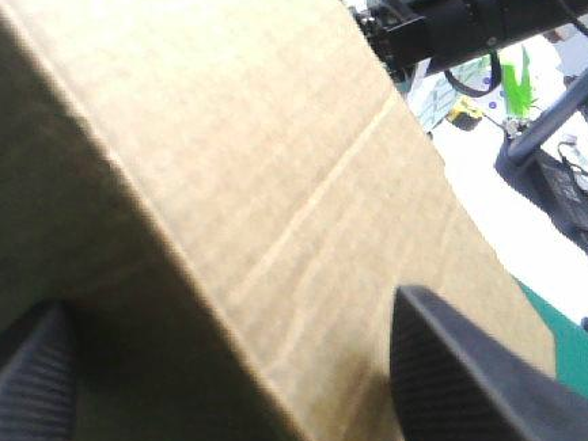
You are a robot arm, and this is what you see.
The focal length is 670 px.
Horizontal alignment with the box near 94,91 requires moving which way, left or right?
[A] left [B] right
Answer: A
